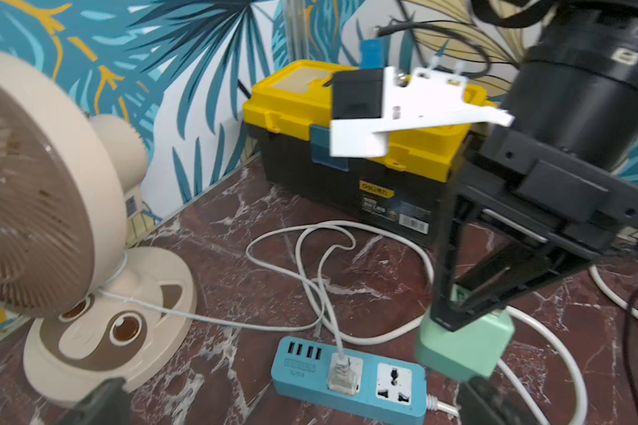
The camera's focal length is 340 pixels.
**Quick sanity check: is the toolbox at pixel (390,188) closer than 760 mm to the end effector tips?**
Yes.

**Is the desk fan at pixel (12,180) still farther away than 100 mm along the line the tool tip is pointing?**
Yes.

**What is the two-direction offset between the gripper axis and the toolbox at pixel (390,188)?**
Move 138 mm right and 120 mm down.

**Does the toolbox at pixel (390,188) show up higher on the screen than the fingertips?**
Yes.

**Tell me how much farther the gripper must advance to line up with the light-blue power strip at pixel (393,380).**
Around 173 mm forward.

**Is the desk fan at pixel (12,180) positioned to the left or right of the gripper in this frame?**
Easy: left.

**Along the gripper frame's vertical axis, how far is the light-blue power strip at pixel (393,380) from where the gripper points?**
You'd move 229 mm down.

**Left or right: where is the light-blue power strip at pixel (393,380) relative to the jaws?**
Right for the light-blue power strip at pixel (393,380).

